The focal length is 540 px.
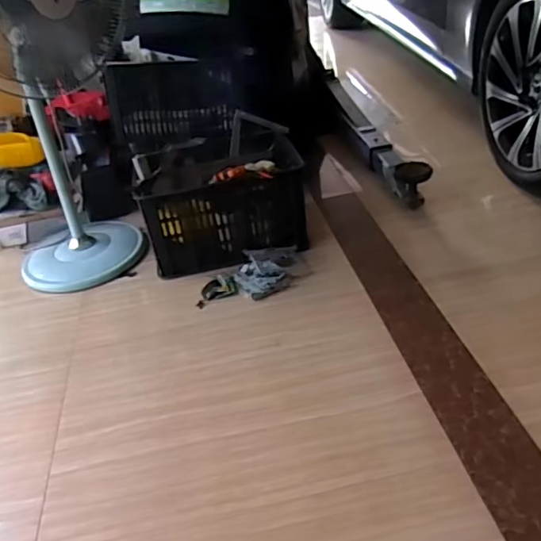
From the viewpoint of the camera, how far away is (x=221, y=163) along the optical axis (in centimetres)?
170.9

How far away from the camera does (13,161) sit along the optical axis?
205.7cm

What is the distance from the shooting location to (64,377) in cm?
138.2

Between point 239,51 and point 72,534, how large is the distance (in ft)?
5.701

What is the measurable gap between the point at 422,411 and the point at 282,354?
366mm

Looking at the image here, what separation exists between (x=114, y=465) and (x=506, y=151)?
1.602 m

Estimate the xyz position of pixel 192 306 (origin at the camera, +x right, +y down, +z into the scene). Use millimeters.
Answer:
(-222, 103, 1528)

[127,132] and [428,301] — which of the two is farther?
[127,132]

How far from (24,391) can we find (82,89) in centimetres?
144.3

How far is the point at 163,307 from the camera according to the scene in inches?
60.65

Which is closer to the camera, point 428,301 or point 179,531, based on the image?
point 179,531

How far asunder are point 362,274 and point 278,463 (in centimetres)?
69.2

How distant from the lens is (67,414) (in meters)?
1.241

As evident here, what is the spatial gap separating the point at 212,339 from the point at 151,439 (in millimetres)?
328

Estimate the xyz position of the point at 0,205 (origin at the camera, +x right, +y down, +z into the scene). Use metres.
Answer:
(-0.977, -0.237, 1.945)

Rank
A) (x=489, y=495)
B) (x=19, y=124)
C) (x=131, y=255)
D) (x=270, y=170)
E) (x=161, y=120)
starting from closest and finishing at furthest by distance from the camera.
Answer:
(x=489, y=495), (x=270, y=170), (x=131, y=255), (x=161, y=120), (x=19, y=124)

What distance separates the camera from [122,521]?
1012mm

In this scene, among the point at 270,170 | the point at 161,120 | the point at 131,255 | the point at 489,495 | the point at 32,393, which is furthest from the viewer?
the point at 161,120

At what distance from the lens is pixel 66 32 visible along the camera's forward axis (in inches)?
85.39

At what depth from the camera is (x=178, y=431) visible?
1.166m

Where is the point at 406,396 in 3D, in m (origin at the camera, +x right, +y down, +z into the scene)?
(0.298, 0.275, 1.177)

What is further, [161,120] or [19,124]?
[19,124]

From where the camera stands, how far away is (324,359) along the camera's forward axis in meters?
1.303
